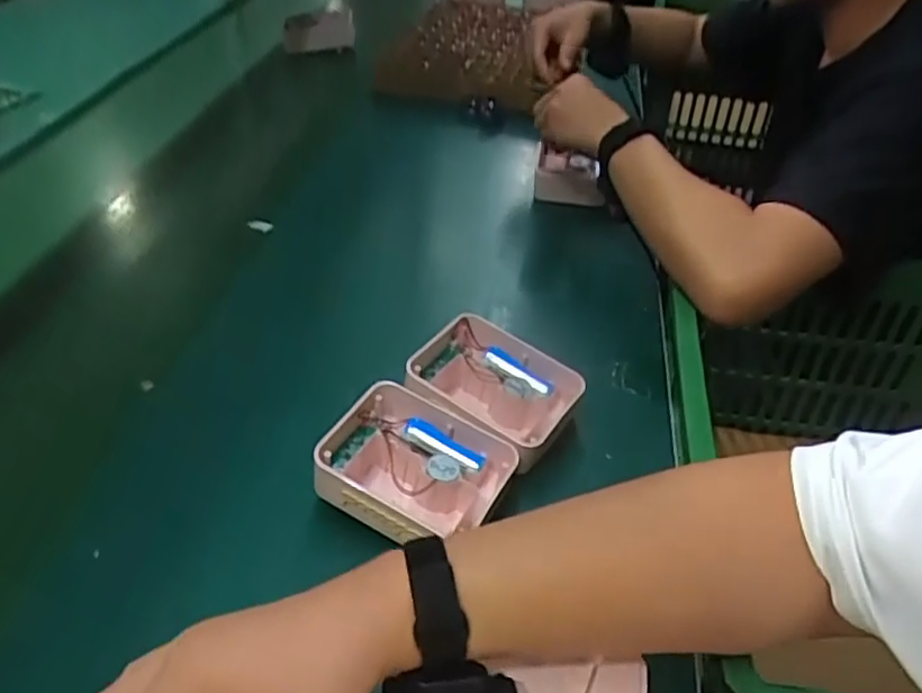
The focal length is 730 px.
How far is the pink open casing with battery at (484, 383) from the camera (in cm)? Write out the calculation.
Endpoints: (430, 339), (558, 435)
True size ≈ 13.4 cm
Apparent size = √((558 − 430)² + (435 − 339)²) = 160 px
Depth = focal length × true size / apparent size = 730 × 13.4 / 160 = 61.1 cm
